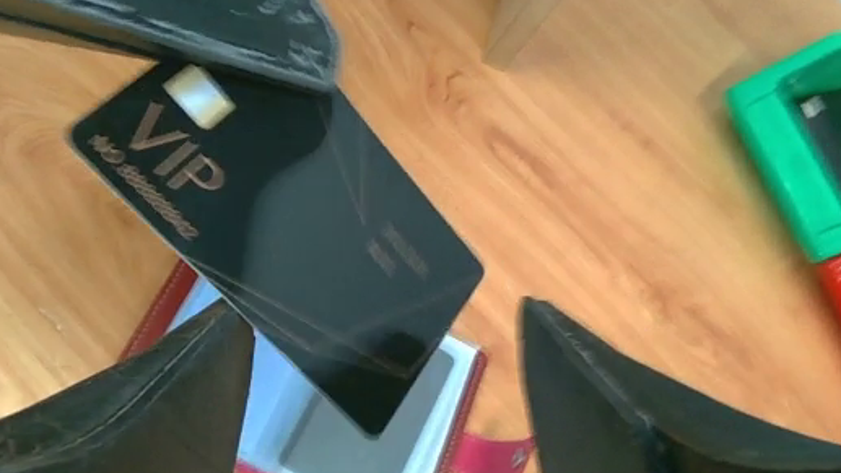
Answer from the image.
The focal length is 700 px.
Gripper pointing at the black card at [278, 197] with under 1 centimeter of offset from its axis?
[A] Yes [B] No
B
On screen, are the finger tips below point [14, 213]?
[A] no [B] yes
B
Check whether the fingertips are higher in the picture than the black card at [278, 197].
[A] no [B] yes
A
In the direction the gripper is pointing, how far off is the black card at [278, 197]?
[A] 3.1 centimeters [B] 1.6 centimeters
B
